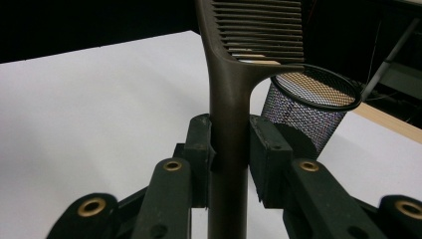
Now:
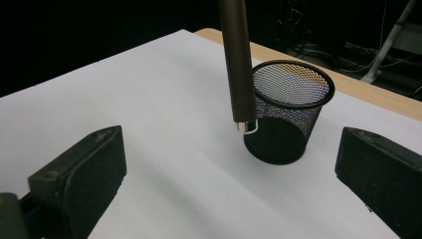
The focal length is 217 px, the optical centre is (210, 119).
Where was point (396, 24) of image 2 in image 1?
[385, 61]
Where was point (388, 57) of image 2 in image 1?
[374, 92]
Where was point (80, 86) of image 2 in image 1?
[77, 67]
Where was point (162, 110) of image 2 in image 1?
[166, 103]
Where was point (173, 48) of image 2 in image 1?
[180, 46]
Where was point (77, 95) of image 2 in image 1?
[73, 76]
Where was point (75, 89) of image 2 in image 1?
[71, 69]
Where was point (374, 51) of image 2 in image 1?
[361, 85]
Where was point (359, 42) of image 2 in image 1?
[349, 74]
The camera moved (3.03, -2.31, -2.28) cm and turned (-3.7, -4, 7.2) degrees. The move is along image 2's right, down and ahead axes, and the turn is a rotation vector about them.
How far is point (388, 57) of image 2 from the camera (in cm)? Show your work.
Same point in image 1: (374, 92)
Lens distortion: small
Corrected for the turn = (374, 92) rotated by (3.7, 4, -7.2) degrees = (396, 53)
Disparity in x = 396 - 388 = 8 px, too small to triangulate
Estimated depth: about 158.5 cm
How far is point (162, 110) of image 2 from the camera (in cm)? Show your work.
Same point in image 1: (166, 103)
Lens distortion: small
Corrected for the turn = (166, 103) rotated by (3.7, 4, -7.2) degrees = (179, 94)
Disparity in x = 179 - 162 = 17 px
Pixels from centre = 179 - 210 = -31 px
Depth = (focal length * move right - pixels from centre * move ahead) / disparity = (217 * 3.03 - (-31) * (-2.28)) / 17 = (657.51 - 70.68) / 17 = 586.83 / 17 = 34.5 cm
